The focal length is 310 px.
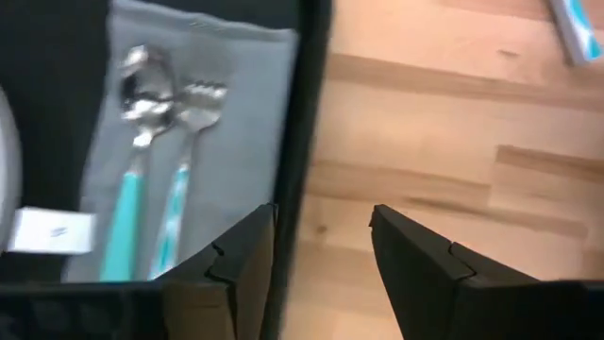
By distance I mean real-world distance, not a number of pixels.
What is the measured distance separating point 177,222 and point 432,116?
198 mm

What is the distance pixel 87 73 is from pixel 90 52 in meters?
0.015

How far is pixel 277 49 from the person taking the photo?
0.214 m

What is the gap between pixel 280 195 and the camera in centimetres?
22.4

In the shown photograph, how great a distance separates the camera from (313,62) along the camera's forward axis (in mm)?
216

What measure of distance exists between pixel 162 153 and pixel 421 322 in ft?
0.663

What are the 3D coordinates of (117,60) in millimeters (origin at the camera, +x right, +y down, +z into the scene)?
(-128, -76, 214)

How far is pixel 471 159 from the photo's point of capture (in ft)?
0.721

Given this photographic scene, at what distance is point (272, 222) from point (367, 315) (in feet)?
0.565

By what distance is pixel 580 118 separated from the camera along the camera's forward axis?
0.214 metres

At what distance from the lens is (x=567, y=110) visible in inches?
8.44

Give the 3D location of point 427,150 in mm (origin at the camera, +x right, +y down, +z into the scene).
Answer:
(93, -14, 222)

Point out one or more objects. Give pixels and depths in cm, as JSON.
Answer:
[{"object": "small white tag", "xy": [52, 231], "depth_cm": 18.8}, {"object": "teal-handled spoon", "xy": [133, 179], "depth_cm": 20.7}]

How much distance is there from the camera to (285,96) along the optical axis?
0.221 metres

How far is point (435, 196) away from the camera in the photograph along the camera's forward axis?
0.222 meters
